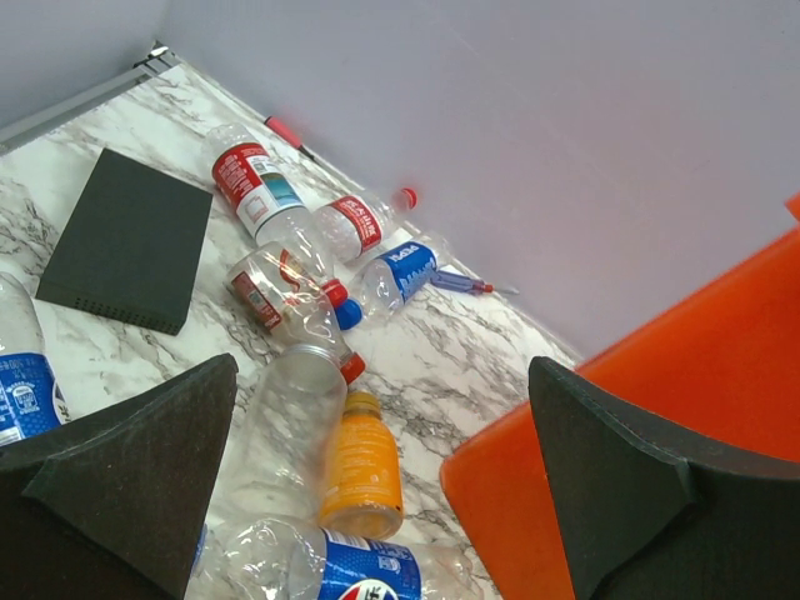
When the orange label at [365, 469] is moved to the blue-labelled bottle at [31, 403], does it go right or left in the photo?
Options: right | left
left
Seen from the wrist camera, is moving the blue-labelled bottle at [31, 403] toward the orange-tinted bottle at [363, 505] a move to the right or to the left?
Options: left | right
right
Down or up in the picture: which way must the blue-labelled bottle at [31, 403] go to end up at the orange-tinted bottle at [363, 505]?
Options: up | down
down
